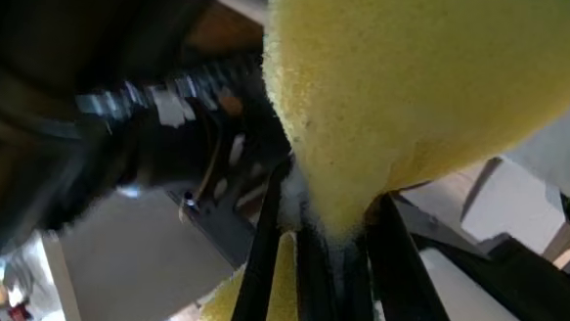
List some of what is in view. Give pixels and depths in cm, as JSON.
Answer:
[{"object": "sponge", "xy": [410, 31], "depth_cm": 11.1}]

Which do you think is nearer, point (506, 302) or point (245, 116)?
point (506, 302)

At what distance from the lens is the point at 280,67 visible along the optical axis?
0.112 m

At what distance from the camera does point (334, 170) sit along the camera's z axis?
0.112 meters

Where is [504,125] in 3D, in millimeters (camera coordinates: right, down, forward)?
(40, -6, 117)

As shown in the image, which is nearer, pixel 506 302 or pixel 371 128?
pixel 371 128

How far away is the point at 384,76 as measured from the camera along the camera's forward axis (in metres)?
0.111

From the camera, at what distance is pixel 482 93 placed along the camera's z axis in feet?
0.374

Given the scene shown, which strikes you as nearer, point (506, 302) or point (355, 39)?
point (355, 39)

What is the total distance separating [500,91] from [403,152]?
20mm

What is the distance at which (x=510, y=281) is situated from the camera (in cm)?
46.2

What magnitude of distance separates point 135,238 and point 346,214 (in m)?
1.653

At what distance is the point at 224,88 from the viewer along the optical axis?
55.8 cm

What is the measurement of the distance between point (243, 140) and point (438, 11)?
0.450 meters

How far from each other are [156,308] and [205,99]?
1200 millimetres

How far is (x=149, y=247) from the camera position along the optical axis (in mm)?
1703

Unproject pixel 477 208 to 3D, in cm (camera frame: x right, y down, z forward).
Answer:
(36.1, 9.3, 119.0)

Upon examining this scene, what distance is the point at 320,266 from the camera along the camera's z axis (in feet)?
0.357
